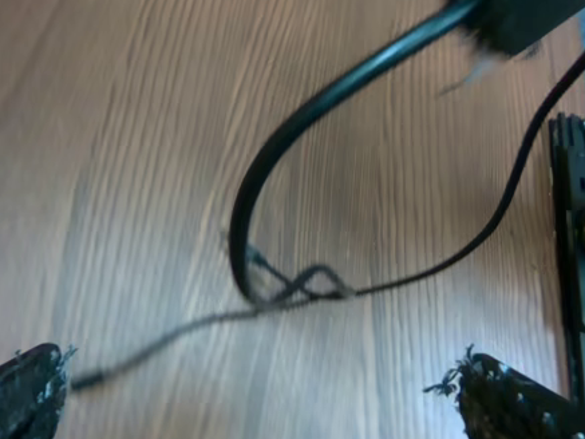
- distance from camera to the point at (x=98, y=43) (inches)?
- about 17.5 in
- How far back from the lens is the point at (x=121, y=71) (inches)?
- about 17.2 in
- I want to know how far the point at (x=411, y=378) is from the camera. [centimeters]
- about 39.6 cm
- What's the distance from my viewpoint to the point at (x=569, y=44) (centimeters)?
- about 59.3 cm
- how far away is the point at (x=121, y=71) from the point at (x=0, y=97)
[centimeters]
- about 11.6 cm
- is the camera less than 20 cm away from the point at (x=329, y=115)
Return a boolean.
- false
